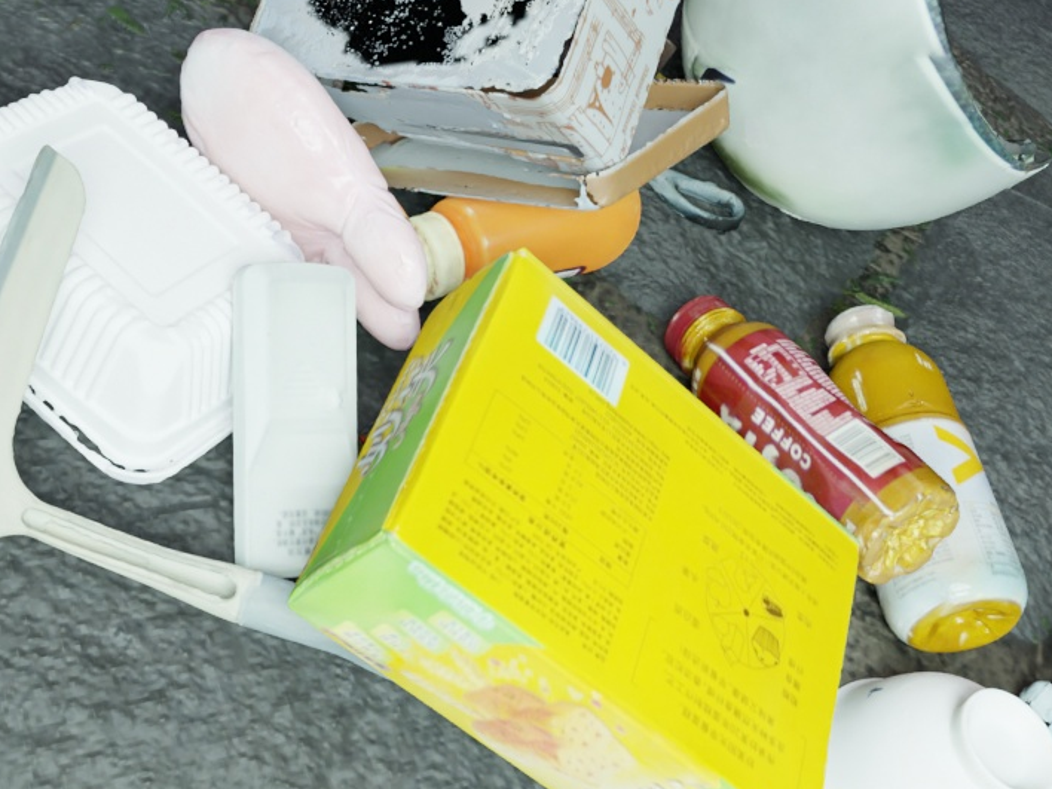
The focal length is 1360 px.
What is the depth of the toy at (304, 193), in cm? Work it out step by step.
Endpoints: (189, 46), (425, 296)
Actual size ≈ 15.2 cm
Size in pixels = sqrt((425 - 189)^2 + (296 - 46)^2) = 344 px
Depth = focal length * actual size / size in pixels = 1360 * 15.2 / 344 = 60.1 cm
